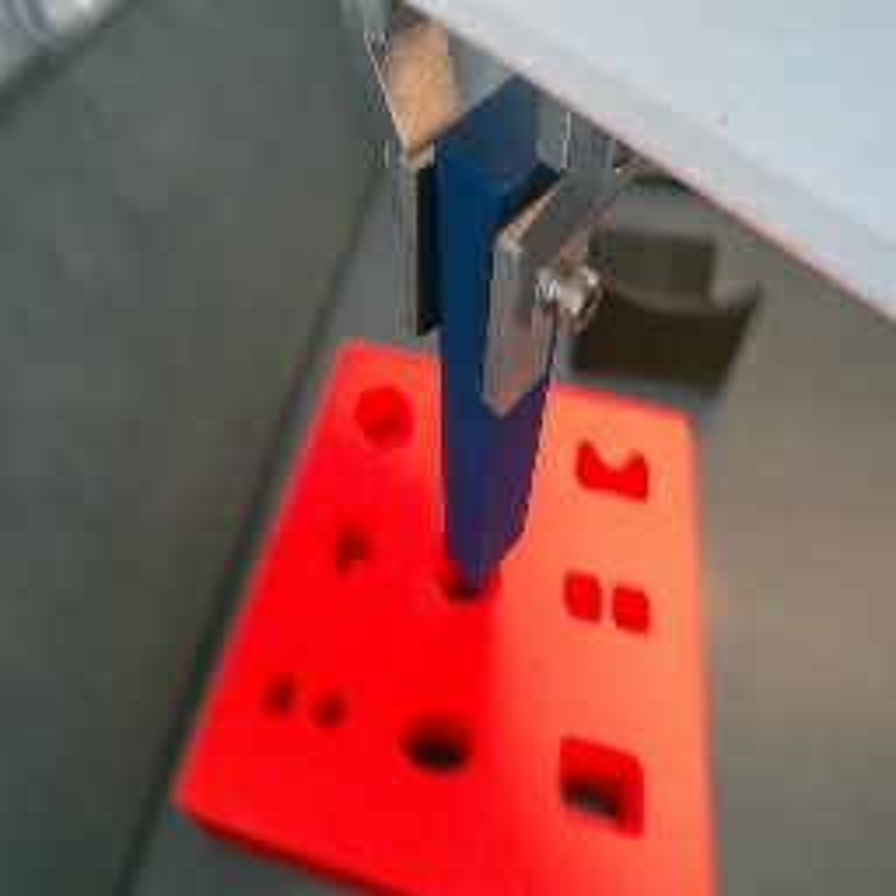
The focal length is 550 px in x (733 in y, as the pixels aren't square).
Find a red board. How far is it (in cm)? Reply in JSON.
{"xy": [379, 719], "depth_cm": 25.7}
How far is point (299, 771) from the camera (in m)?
0.25
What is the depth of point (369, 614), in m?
0.28
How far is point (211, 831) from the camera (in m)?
0.25
